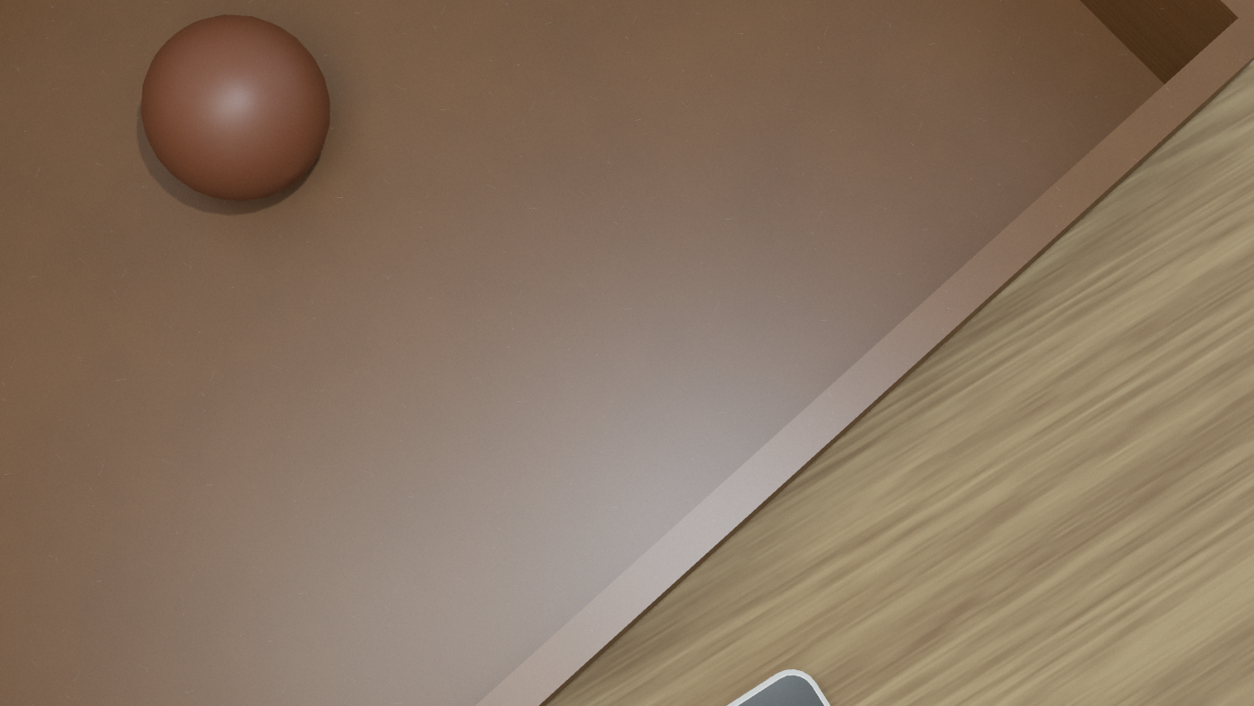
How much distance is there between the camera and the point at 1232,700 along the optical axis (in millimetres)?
605

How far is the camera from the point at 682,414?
621mm

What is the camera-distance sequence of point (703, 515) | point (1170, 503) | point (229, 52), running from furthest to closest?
point (1170, 503) → point (229, 52) → point (703, 515)

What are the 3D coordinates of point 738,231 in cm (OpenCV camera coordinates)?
(4.2, -4.6, 63.4)

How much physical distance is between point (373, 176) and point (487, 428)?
0.11m

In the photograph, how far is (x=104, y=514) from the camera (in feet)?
2.01

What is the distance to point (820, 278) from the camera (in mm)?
631

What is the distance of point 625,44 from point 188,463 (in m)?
0.23

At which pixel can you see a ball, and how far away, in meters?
(236,107), 0.576 meters

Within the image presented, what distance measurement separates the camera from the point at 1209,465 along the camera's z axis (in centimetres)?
62.1

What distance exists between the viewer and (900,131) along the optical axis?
0.64m

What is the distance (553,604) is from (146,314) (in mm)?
186

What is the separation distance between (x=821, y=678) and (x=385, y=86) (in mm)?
276

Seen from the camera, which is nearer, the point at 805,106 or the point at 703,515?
the point at 703,515

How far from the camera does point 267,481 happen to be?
0.61 metres

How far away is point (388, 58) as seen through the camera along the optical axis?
647 millimetres

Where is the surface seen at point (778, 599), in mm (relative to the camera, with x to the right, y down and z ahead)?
(55, 90, 611)

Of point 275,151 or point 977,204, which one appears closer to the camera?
point 275,151
